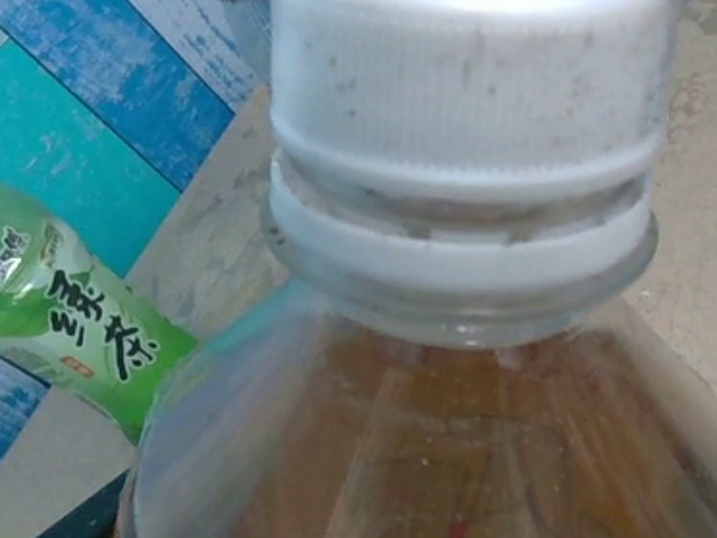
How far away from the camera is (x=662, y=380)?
7.3cm

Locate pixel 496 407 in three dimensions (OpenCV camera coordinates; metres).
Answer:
(0.011, 0.011, 0.061)

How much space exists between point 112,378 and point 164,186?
311 mm

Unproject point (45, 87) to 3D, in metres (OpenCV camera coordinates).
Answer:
(-0.239, -0.140, 0.594)

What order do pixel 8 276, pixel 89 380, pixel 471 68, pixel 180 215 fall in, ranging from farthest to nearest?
1. pixel 180 215
2. pixel 89 380
3. pixel 8 276
4. pixel 471 68

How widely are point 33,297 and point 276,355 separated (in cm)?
30.4

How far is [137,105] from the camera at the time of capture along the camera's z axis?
649 mm

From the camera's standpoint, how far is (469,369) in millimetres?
59

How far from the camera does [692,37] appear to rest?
41.7cm

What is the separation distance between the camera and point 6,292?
342 millimetres

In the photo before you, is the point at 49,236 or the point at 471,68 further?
the point at 49,236

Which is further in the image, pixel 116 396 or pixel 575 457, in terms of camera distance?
pixel 116 396

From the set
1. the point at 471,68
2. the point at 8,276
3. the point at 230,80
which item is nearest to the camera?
the point at 471,68

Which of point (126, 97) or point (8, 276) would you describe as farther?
point (126, 97)

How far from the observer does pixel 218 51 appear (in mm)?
704

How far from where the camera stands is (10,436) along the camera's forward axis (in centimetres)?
58.1

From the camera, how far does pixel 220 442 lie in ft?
0.235

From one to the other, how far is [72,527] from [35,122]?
574 mm

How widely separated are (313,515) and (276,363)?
1.6 centimetres

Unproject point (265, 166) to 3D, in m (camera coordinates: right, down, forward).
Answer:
(-0.073, -0.082, 0.607)

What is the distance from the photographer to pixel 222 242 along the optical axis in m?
0.573

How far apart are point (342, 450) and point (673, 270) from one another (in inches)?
12.05

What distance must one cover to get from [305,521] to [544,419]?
0.069ft
